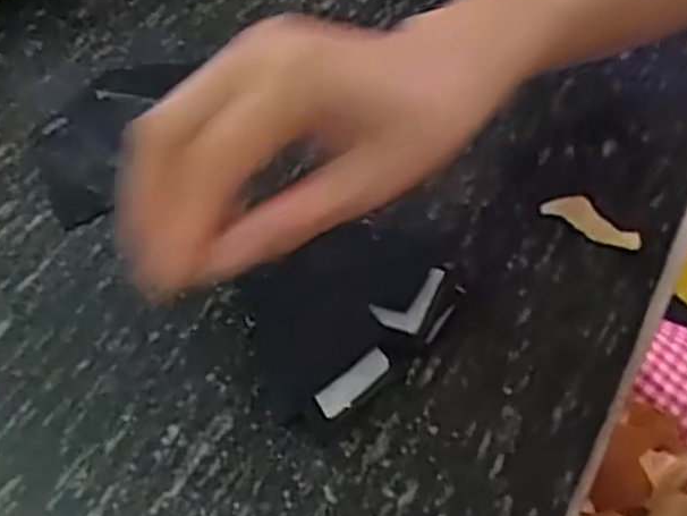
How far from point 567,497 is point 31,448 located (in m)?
0.211

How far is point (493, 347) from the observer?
363mm

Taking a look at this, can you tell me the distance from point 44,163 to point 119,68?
7.7 cm

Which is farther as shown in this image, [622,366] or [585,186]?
[585,186]

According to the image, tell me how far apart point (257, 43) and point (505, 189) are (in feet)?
0.639

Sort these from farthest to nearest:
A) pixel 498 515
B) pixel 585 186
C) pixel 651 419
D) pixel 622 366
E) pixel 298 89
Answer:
pixel 651 419, pixel 585 186, pixel 622 366, pixel 498 515, pixel 298 89

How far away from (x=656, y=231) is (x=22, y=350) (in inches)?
11.66

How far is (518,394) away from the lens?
1.152ft

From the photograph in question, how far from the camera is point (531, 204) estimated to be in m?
0.410

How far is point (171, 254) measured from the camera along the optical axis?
0.851 ft

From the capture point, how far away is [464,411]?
0.345 metres

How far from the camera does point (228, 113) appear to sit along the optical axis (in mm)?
252

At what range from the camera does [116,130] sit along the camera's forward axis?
1.357 ft

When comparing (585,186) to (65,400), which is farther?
(585,186)

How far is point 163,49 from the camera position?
0.463 meters

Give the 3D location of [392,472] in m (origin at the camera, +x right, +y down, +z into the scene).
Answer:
(0.019, 0.084, 0.327)

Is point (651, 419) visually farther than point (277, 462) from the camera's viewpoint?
Yes

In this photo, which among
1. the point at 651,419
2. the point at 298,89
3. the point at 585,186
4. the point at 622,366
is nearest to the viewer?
the point at 298,89

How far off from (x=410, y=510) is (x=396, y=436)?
0.102ft

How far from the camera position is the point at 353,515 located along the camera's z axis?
31.5cm

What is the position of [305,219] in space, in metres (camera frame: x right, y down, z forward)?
(-0.012, -0.012, 0.271)

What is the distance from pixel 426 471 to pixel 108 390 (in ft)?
0.439

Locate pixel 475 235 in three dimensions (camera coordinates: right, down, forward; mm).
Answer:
(63, -11, 400)
